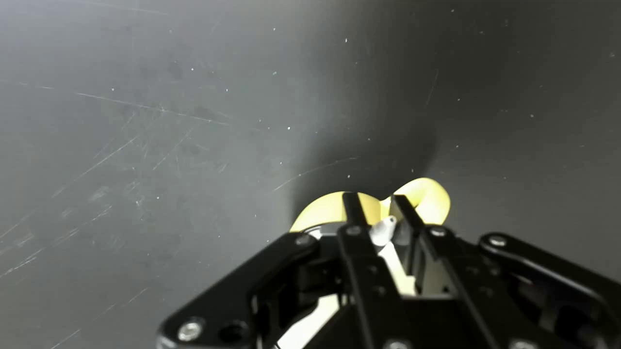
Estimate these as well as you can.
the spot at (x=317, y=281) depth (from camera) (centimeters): 12.0
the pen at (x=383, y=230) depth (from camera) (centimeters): 16.2
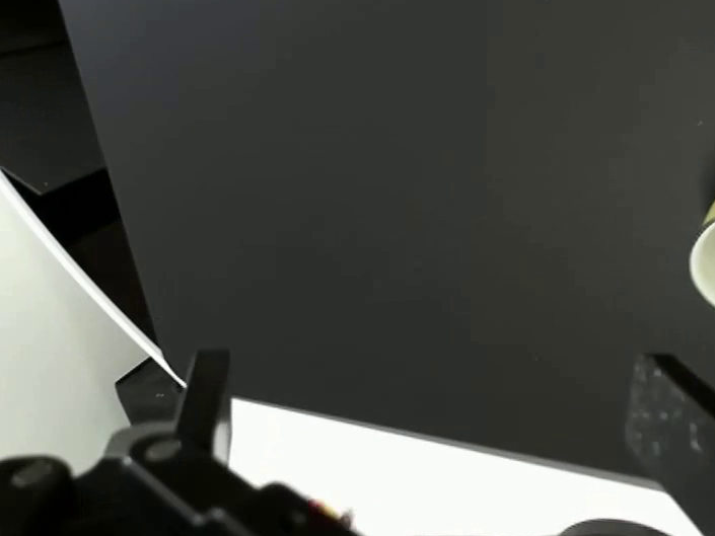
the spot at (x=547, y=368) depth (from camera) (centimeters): 79.0
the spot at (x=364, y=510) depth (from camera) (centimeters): 103.5
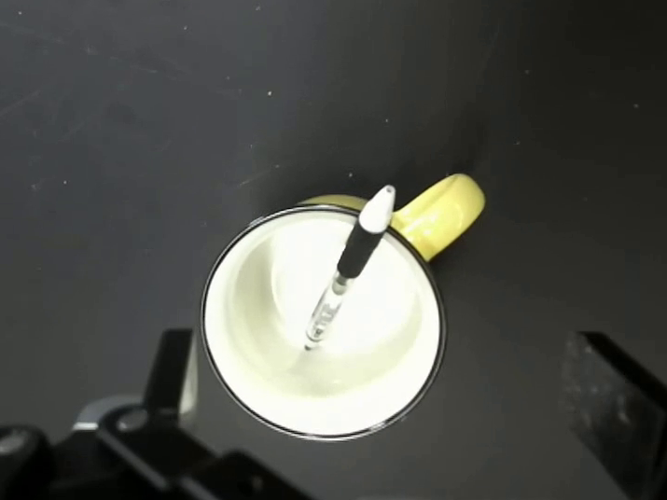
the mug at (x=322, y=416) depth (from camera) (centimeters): 27.8
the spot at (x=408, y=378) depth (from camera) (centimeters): 27.3
